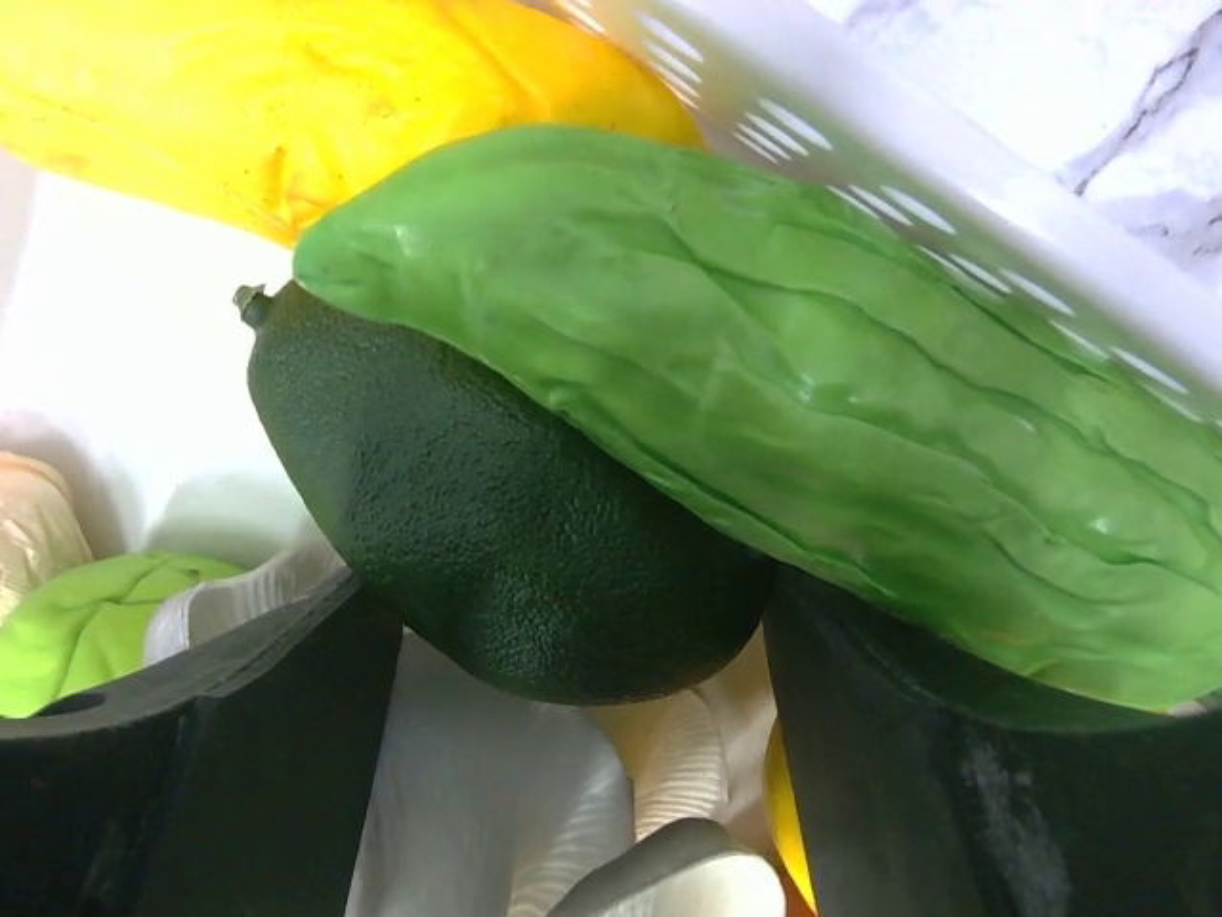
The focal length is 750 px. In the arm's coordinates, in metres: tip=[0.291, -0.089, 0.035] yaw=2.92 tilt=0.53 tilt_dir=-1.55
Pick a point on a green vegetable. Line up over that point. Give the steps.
Green vegetable: pixel (520, 549)
Spot straight below the gripper: (585, 561)
Offset right in the picture ~ 0.000 m
Offset up in the picture ~ 0.025 m
Picture right, in the arm's axes = (cos(yaw), sin(yaw)) = (cos(2.92), sin(2.92)) = (-0.976, 0.220)
Picture up, in the arm's axes = (-sin(yaw), cos(yaw)) = (-0.220, -0.976)
Move = offset right * picture right + offset up * picture up = 0.000 * (-0.976, 0.220) + 0.025 * (-0.220, -0.976) = (-0.006, -0.024) m
Goal = tip + move = (0.291, -0.089) + (-0.006, -0.024) = (0.285, -0.113) m
Length of the move = sqrt((-0.006)**2 + (-0.024)**2) = 0.025 m
Already lined up (within 0.02 m)? 0.025 >= 0.02, so no
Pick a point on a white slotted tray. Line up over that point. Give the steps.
White slotted tray: pixel (125, 344)
Spot straight below the gripper: (585, 561)
Offset right in the picture ~ -0.103 m
Offset up in the picture ~ 0.039 m
Picture right, in the arm's axes = (cos(yaw), sin(yaw)) = (cos(2.92), sin(2.92)) = (-0.976, 0.220)
Picture up, in the arm's axes = (-sin(yaw), cos(yaw)) = (-0.220, -0.976)
Move = offset right * picture right + offset up * picture up = -0.103 * (-0.976, 0.220) + 0.039 * (-0.220, -0.976) = (0.092, -0.061) m
Goal = tip + move = (0.291, -0.089) + (0.092, -0.061) = (0.383, -0.150) m
Length of the move = sqrt(0.092**2 + (-0.061)**2) = 0.110 m
Already lined up (within 0.02 m)? 0.110 >= 0.02, so no
